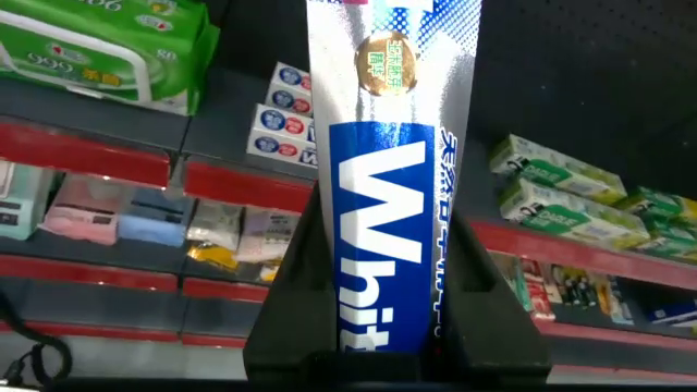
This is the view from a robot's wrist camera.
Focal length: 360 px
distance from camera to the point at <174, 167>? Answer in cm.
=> 36.9 centimeters from the camera.
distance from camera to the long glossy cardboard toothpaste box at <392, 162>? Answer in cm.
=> 7.0 centimeters from the camera.
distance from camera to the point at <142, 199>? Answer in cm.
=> 70.4 centimeters from the camera.
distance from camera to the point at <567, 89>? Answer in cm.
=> 66.4 centimeters from the camera.
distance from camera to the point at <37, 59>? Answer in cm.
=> 31.0 centimeters from the camera.
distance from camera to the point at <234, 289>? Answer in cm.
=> 73.5 centimeters from the camera.
